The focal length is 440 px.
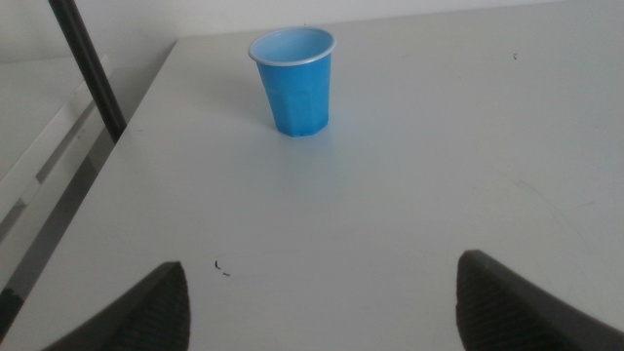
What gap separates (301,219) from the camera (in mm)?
321

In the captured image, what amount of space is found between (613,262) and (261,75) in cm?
28.2

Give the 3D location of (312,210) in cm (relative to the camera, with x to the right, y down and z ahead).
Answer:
(0.1, 2.6, 32.7)

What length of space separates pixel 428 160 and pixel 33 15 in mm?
580

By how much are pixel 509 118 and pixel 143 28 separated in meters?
0.495

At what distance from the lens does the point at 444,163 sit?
354mm

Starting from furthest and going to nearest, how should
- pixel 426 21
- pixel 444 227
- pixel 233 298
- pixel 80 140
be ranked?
1. pixel 426 21
2. pixel 80 140
3. pixel 444 227
4. pixel 233 298

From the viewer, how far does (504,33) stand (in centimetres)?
53.7

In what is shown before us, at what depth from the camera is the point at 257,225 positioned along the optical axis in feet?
1.051

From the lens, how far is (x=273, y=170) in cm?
37.2

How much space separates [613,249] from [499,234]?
0.214ft

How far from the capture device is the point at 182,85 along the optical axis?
1.698 ft

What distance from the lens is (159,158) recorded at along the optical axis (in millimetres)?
403

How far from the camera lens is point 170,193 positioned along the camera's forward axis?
0.361 metres

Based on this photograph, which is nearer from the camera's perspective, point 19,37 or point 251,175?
point 251,175

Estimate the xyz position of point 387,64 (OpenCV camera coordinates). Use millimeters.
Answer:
(86, -126, 502)

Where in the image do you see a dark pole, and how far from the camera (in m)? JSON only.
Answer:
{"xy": [89, 62], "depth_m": 0.417}

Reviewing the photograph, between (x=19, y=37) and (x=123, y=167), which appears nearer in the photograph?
(x=123, y=167)
